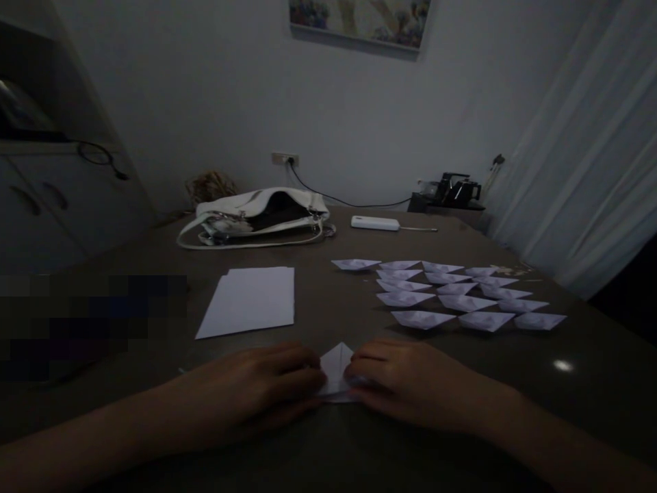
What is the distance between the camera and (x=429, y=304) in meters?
0.321

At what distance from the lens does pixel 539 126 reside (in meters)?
1.023

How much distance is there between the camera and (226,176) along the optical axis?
1.311m

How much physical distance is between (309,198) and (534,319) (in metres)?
0.580

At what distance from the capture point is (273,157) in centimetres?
136.3

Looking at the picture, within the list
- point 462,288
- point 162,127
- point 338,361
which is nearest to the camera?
point 338,361

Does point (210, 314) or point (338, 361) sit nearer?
point (338, 361)

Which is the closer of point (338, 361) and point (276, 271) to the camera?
point (338, 361)

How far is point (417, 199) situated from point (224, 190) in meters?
1.146

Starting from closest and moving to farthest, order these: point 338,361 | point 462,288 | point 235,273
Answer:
point 338,361 < point 462,288 < point 235,273

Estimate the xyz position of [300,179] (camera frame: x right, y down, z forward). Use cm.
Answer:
(-16.4, -56.2, 144.8)

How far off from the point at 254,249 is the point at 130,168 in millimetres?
1060

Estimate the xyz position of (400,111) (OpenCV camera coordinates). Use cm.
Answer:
(40.3, -100.8, 118.1)

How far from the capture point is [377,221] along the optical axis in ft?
2.140

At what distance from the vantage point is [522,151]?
3.731ft

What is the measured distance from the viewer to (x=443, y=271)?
1.331ft

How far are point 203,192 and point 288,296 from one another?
1.266 meters

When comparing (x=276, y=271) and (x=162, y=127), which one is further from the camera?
(x=162, y=127)

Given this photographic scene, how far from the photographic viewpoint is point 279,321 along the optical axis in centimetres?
29.9

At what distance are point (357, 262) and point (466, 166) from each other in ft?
4.645

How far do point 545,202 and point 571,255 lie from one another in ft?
1.417

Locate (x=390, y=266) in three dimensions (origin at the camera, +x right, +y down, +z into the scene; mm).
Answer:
(122, 51, 412)

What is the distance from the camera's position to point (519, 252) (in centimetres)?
110.4
